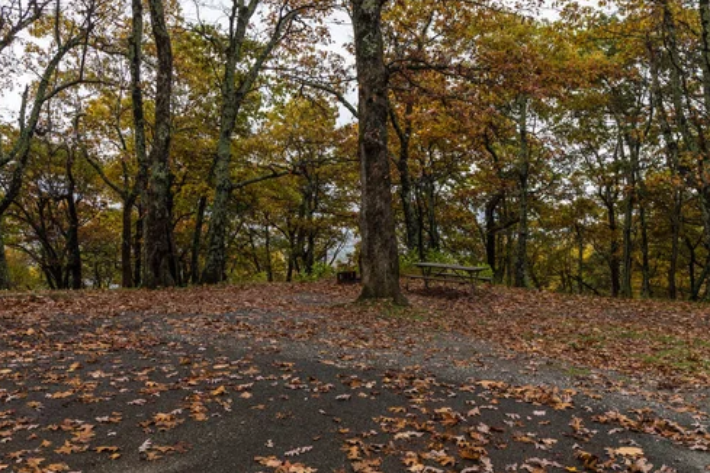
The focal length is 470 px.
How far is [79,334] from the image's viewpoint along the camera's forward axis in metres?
8.19

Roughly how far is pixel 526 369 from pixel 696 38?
18.2 meters

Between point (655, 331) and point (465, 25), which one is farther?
point (465, 25)

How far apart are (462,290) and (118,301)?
9.76 metres

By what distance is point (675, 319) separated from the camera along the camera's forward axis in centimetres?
1126

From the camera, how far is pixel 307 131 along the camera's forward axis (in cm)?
2571

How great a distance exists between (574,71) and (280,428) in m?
16.4

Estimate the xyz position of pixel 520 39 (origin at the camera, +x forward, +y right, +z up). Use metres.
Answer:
(19.93, 7.08, 8.37)

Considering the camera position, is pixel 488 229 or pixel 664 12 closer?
pixel 664 12

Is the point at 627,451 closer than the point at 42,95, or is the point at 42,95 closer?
the point at 627,451

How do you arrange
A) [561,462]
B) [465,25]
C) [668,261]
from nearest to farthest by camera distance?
[561,462]
[465,25]
[668,261]

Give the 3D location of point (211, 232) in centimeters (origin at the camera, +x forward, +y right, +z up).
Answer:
(1711, -512, 11)

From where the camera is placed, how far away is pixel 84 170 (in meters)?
26.2

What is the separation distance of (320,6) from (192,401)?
56.7 ft

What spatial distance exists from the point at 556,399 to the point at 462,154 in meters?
19.5

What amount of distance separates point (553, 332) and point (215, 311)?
7.53 m

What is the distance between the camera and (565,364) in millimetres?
7488

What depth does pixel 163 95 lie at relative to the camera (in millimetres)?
14830

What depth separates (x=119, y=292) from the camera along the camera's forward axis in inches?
544

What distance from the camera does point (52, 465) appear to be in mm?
4065

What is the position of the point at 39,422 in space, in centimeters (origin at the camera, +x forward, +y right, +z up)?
(486, -318, -190)

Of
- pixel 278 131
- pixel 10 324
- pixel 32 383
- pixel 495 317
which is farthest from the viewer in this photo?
pixel 278 131

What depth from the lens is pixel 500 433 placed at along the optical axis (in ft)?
16.0
